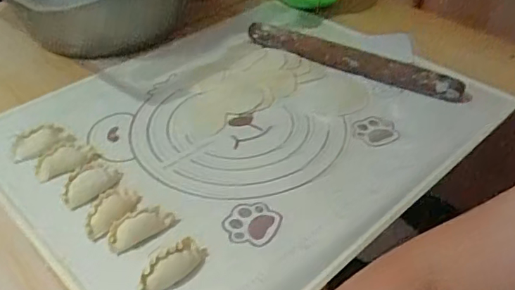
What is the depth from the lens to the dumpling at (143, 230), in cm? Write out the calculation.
Edge pixels: (109, 248), (173, 213)
Real span parallel to the image plane: about 6.1 cm
Apparent span = sqrt((173 - 109)^2 + (248 - 213)^2) = 73 px
Focal length: about 510 px
Distance = focal length * real span / apparent span = 510 * 6.1 / 73 = 42.6 cm
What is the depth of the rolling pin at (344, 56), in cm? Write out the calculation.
Edge pixels: (248, 30), (464, 93)
Real span parallel to the image plane: about 28.1 cm
Apparent span = sqrt((464 - 248)^2 + (93 - 30)^2) = 225 px
Distance = focal length * real span / apparent span = 510 * 28.1 / 225 = 63.7 cm
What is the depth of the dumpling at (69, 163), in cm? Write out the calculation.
Edge pixels: (35, 174), (91, 146)
Real span parallel to the image plane: about 6.2 cm
Apparent span = sqrt((91 - 35)^2 + (174 - 146)^2) = 63 px
Distance = focal length * real span / apparent span = 510 * 6.2 / 63 = 50.2 cm
